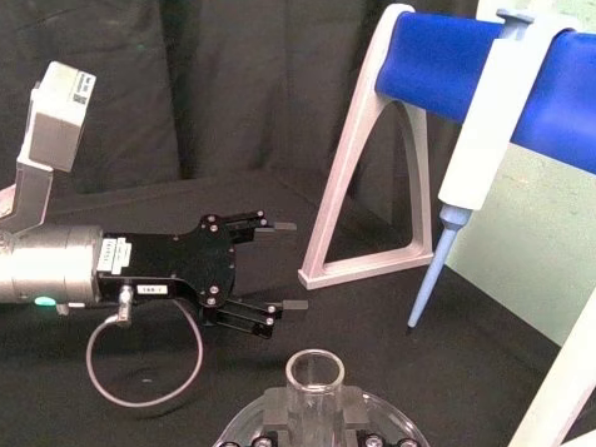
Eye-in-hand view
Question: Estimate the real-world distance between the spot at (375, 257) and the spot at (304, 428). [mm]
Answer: around 446 mm

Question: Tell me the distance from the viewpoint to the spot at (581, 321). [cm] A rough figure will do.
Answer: around 27 cm

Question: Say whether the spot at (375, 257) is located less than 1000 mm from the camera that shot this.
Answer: yes

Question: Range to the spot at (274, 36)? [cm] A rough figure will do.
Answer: around 75 cm

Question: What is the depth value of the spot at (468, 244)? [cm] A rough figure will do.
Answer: around 96 cm

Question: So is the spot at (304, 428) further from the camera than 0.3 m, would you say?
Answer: no

